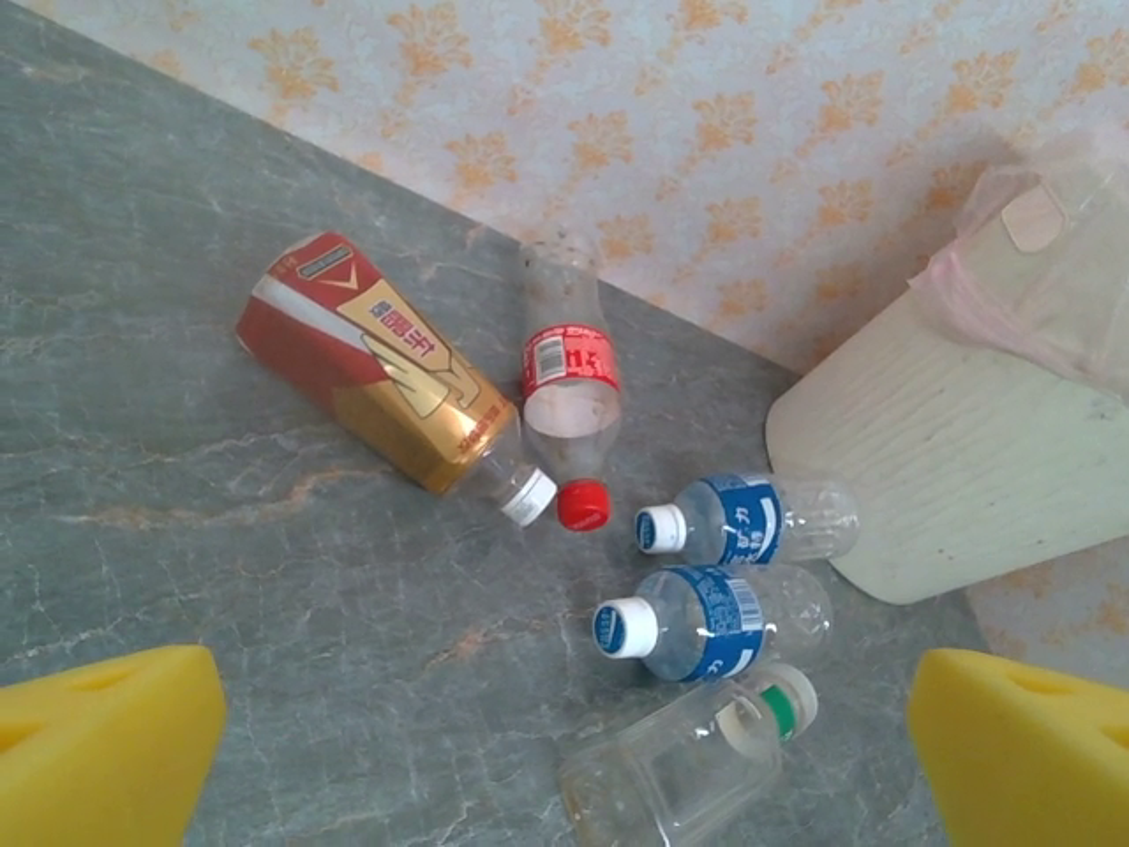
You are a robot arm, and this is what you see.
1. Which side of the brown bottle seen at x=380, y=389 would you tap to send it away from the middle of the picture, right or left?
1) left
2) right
2
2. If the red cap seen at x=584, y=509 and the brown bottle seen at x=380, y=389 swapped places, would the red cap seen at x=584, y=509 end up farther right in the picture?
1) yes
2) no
2
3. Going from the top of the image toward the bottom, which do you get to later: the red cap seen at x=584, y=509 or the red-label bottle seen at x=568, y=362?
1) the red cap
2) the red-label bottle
1
